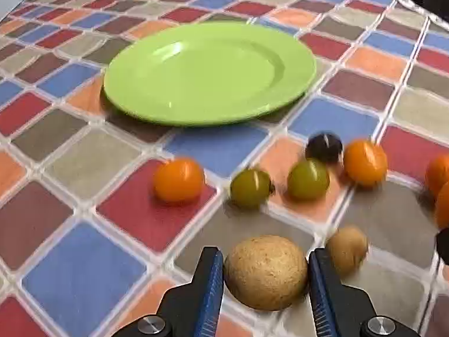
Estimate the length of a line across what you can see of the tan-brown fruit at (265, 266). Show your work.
Physical span ≈ 2.5 cm
Edges: (265, 235), (265, 312)
Span in the image = 312 − 235 = 77 px
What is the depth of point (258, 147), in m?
0.288
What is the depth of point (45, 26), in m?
0.530
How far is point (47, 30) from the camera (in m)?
0.513
